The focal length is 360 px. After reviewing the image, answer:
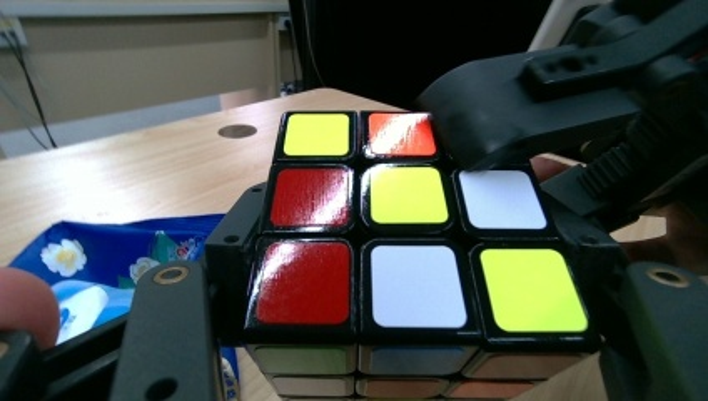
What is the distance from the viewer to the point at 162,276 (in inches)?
2.87

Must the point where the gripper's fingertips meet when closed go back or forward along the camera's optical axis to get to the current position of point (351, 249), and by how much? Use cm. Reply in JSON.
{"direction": "back", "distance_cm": 4.1}

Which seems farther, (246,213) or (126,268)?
(126,268)

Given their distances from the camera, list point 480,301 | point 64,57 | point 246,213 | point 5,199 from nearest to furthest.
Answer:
point 480,301 < point 246,213 < point 5,199 < point 64,57

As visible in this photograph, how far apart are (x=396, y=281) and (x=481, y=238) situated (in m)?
0.02

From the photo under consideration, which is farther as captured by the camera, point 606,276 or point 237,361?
point 237,361

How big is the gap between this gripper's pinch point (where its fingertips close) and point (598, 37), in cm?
10.1

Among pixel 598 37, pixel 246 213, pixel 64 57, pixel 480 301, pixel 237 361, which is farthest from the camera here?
pixel 64 57

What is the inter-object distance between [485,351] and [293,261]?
0.123 feet

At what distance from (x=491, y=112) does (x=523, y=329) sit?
0.04 meters

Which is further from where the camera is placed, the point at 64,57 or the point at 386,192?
the point at 64,57

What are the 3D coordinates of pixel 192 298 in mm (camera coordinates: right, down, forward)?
(-29, 18, 65)

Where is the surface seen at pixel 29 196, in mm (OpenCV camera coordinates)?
(-284, -4, 315)

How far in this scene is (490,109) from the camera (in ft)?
0.24

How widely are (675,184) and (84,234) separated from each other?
0.29 m

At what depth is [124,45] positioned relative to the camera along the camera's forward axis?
139.2cm

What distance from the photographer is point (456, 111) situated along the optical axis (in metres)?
0.08

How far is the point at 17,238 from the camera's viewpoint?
10.54 inches

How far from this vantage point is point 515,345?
6.0cm

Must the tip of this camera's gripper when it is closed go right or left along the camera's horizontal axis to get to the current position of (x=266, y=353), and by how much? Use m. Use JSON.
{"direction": "left", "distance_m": 0.026}

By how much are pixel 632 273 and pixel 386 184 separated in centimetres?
4.8

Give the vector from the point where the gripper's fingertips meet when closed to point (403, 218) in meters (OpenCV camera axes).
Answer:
(0.000, 0.002, -0.039)

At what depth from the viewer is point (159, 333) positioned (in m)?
0.06

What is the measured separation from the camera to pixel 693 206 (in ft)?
0.44

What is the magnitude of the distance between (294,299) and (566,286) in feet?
0.16

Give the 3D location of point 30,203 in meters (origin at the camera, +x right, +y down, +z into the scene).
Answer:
(-0.276, 0.002, 0.307)

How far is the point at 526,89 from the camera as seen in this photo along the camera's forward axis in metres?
0.08
